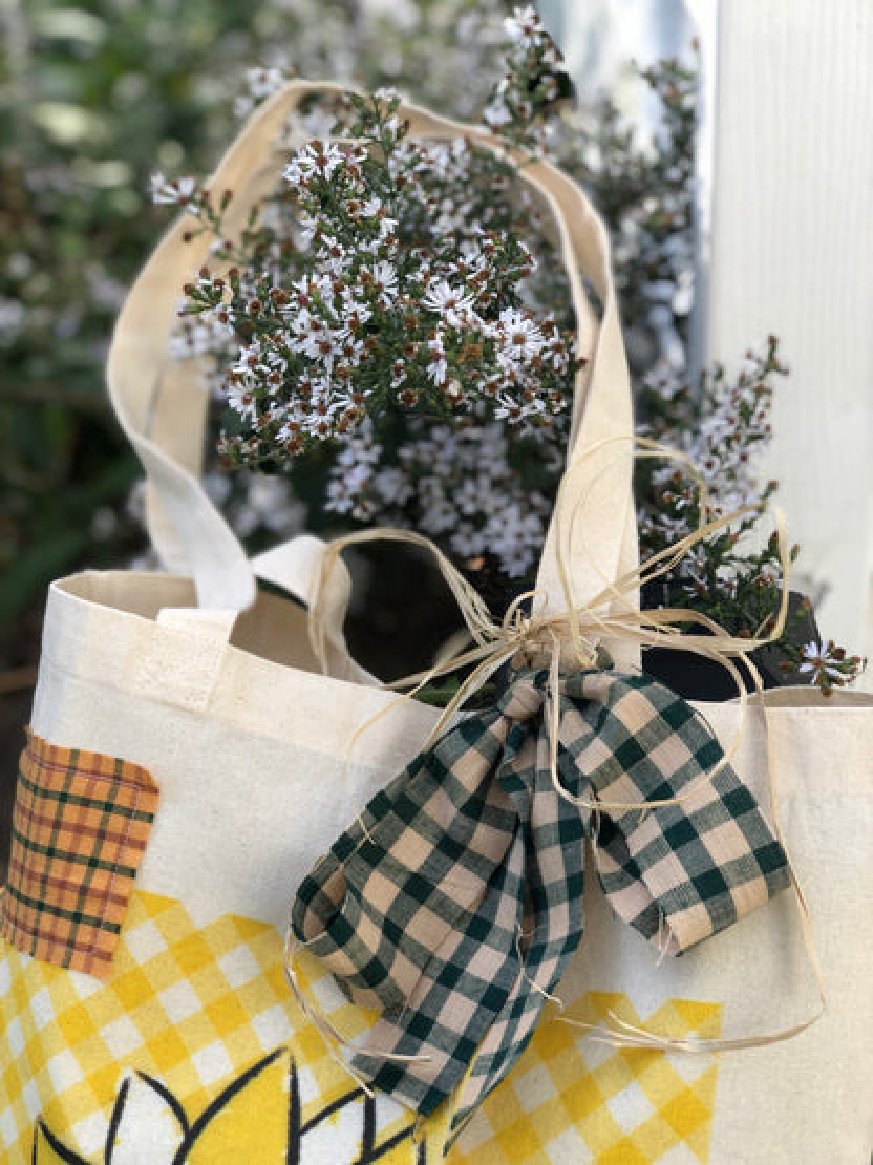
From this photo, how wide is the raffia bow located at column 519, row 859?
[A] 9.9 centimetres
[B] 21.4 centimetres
B
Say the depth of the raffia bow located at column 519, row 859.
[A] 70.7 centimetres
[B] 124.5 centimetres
A
